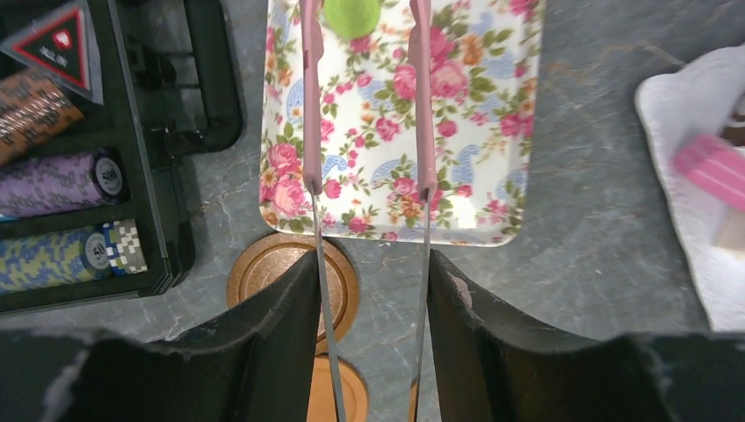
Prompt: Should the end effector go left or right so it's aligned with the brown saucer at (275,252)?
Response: left

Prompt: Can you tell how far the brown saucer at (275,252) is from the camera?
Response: roughly 31.2 cm

